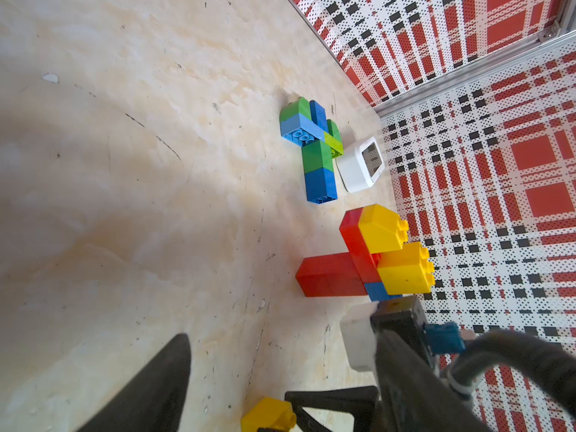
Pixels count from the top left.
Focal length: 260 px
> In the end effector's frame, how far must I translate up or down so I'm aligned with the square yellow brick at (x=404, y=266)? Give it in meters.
0.065 meters down.
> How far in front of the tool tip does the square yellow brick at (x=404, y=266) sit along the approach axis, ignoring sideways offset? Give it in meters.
0.119 meters.
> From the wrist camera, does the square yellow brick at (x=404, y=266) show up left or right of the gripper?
Right.
